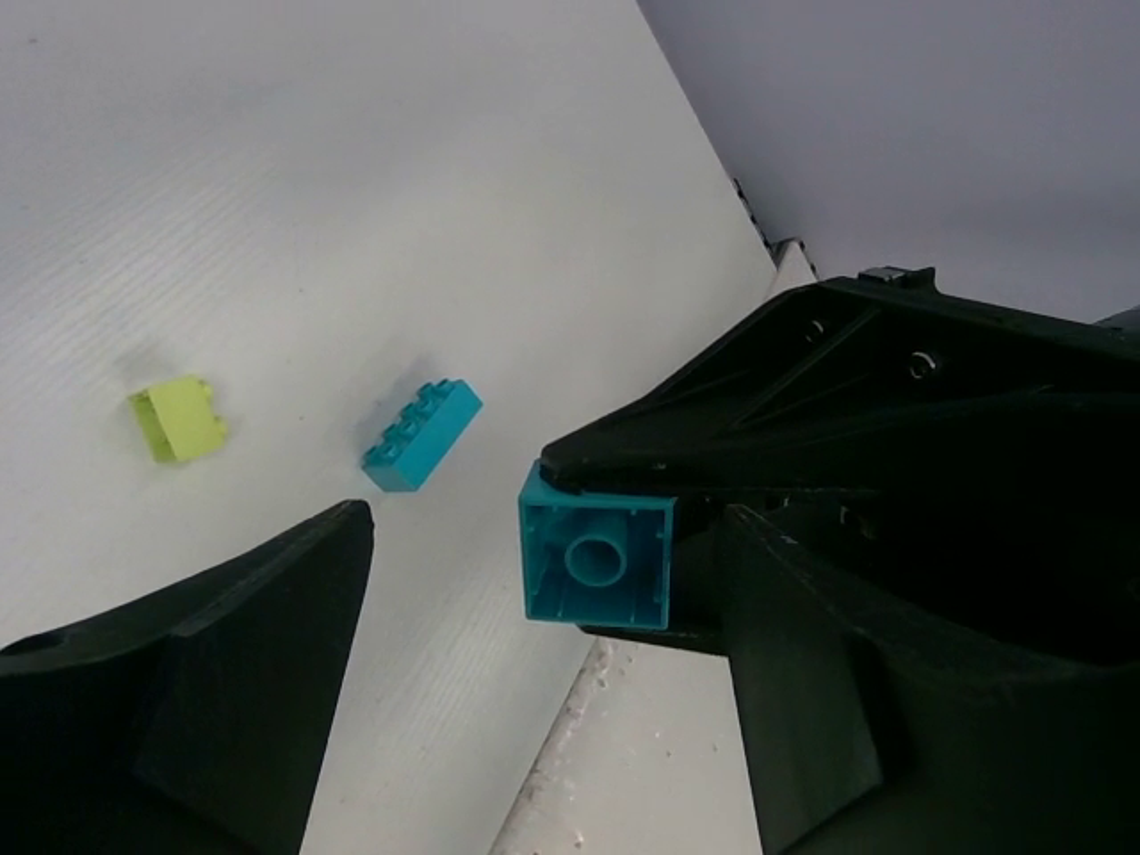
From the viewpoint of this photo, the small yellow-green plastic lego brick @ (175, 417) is 26.9 cm away.
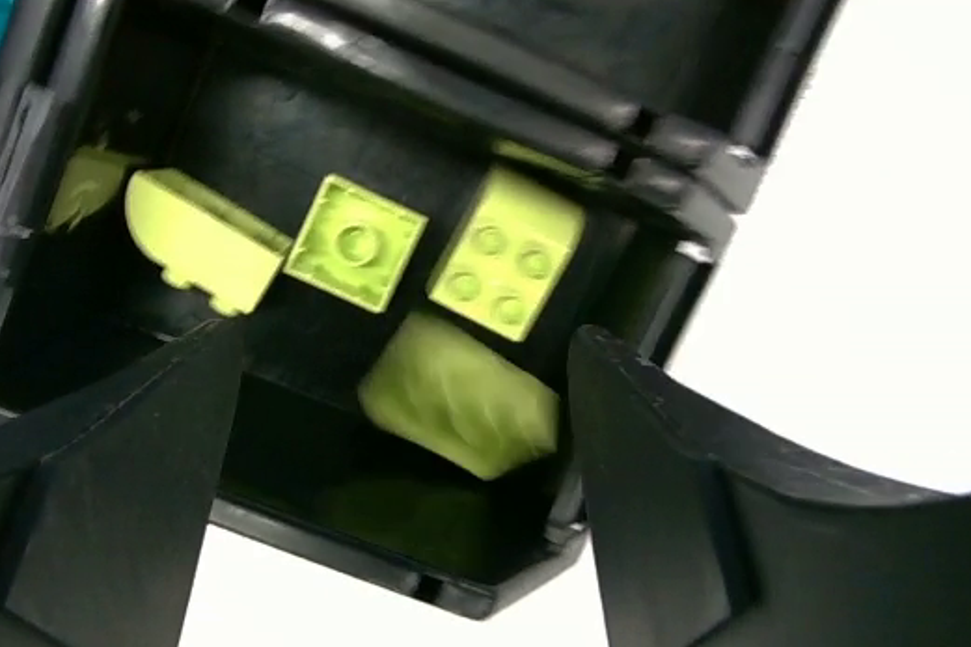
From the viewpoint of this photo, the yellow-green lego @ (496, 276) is 22.2 cm away.
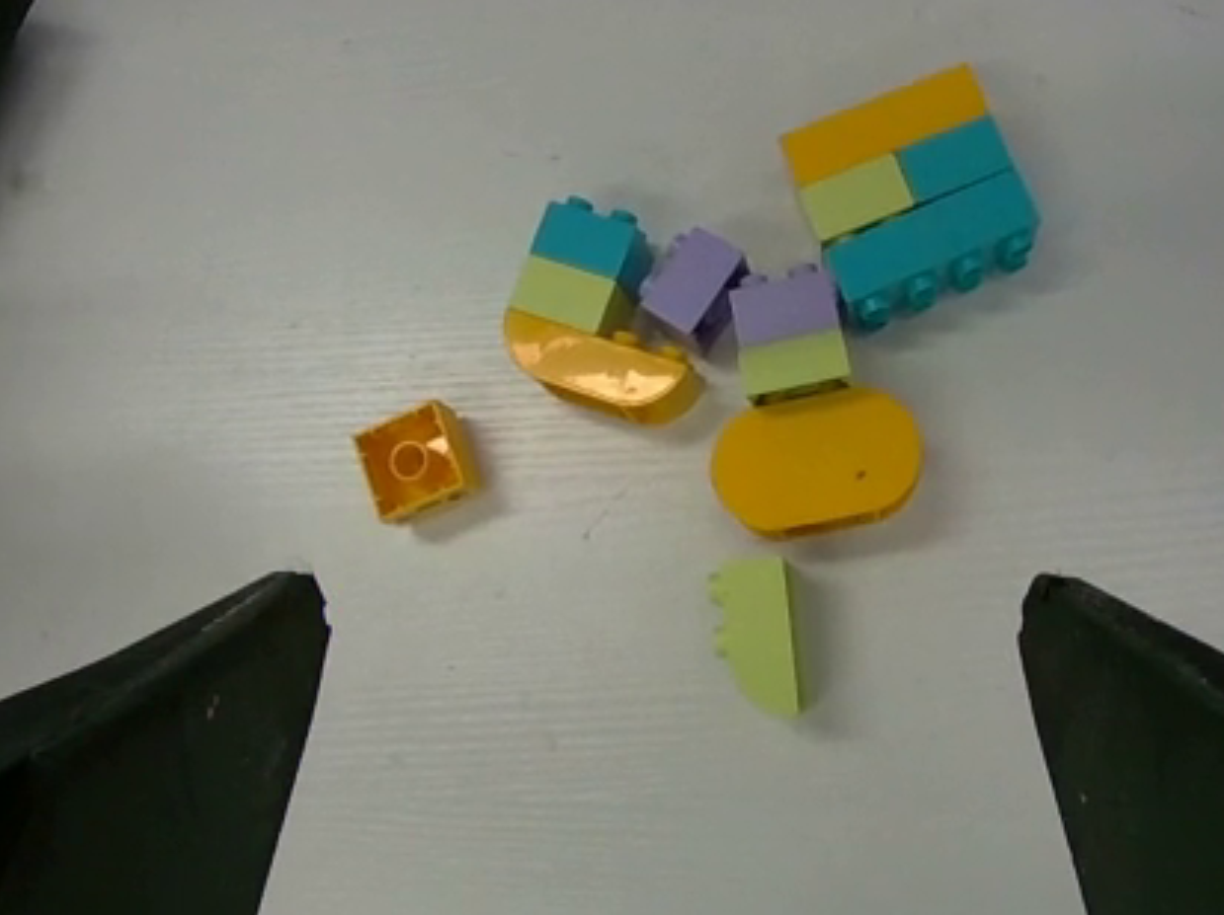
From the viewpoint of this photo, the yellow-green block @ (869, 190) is 36.0 cm away.
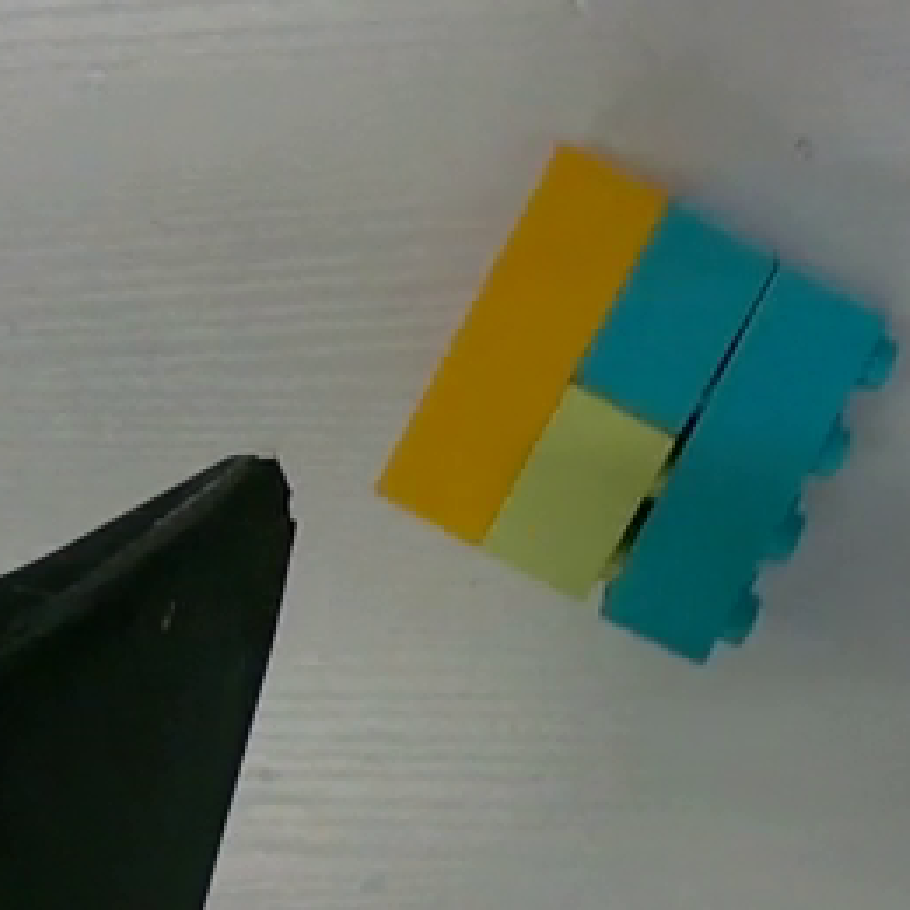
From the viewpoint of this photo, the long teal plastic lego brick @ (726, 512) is 21.4 cm away.
